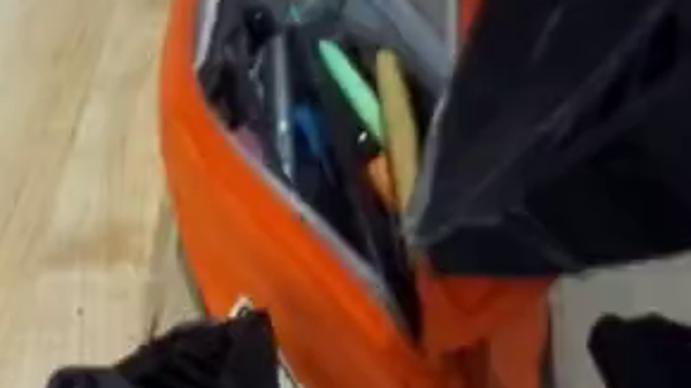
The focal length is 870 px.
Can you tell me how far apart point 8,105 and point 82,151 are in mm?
46

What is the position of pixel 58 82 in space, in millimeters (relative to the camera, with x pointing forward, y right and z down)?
(366, -124, -48)

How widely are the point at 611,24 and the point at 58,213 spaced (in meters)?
0.240

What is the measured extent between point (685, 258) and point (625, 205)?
206mm

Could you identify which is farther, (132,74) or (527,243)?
(132,74)

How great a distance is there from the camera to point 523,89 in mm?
141

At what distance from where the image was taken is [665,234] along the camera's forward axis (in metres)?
0.116

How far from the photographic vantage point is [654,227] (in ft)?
0.380

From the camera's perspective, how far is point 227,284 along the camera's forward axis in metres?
0.214

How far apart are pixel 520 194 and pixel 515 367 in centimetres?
8.4

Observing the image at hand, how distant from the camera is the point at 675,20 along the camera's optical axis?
0.110 metres

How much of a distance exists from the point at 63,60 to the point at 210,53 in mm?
167

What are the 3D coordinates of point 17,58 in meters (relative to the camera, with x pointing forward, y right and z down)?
(0.377, -0.146, -0.061)

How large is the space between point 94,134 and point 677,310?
0.223 metres

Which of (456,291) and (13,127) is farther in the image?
(13,127)

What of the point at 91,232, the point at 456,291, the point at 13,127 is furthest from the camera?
the point at 13,127

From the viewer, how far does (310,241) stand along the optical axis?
18.5 cm

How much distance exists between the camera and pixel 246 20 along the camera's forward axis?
332 mm

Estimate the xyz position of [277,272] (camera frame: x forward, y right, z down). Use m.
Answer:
(0.192, -0.015, 0.018)

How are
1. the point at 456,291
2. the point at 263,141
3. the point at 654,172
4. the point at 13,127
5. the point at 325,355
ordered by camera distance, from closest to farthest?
the point at 654,172
the point at 456,291
the point at 325,355
the point at 263,141
the point at 13,127

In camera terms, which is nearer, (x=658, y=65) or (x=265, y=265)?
(x=658, y=65)

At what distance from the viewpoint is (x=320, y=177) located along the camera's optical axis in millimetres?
278

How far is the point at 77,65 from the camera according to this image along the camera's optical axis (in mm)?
373
